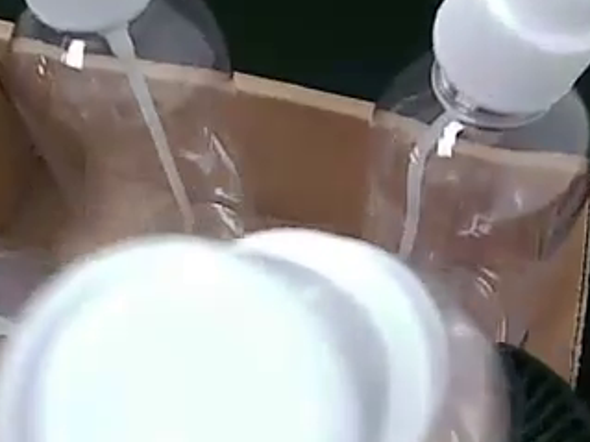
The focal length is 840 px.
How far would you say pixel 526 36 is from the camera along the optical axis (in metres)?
0.112

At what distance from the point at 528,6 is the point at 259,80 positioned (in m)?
0.095

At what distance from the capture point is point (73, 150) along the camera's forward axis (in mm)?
167

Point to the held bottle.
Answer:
(198, 422)

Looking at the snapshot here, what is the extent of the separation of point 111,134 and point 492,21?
0.079 m

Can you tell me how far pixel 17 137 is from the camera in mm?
238

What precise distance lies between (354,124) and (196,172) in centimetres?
3.9

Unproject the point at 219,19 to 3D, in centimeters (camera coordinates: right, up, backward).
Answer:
(-2.5, 6.7, -28.6)

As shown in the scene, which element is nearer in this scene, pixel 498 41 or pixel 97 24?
pixel 498 41

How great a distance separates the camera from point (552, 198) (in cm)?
13.9

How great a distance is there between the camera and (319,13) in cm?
28.5

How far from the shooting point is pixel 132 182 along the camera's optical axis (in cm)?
17.6

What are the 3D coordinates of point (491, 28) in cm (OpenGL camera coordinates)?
(2.7, 2.6, -11.5)

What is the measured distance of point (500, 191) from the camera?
0.137 m

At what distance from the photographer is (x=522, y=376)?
0.388ft

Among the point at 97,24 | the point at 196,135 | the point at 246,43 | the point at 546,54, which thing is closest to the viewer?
the point at 546,54
